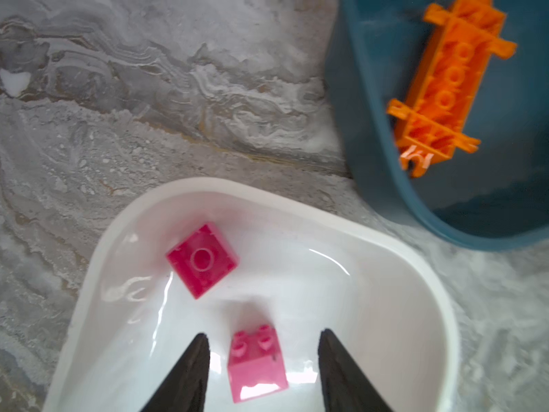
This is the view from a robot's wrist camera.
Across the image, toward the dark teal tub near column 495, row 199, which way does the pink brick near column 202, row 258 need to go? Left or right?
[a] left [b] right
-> [b]
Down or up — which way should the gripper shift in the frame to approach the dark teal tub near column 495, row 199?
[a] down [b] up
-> [b]
